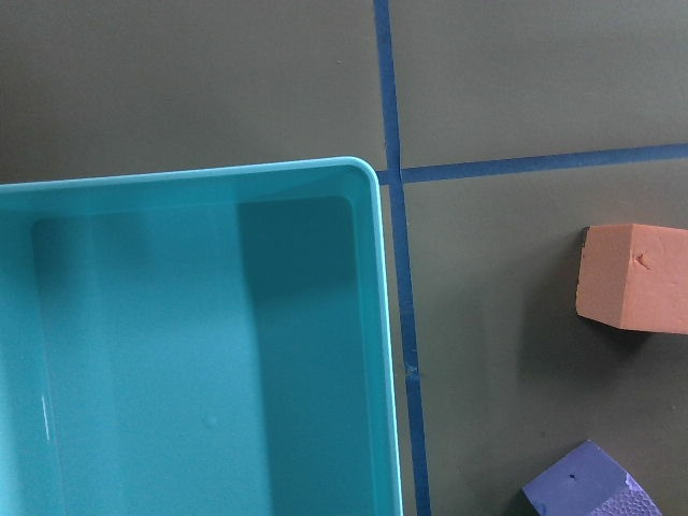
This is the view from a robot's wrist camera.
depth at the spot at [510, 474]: 36 centimetres
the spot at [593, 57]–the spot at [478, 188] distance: 12 centimetres
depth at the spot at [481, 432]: 35 centimetres
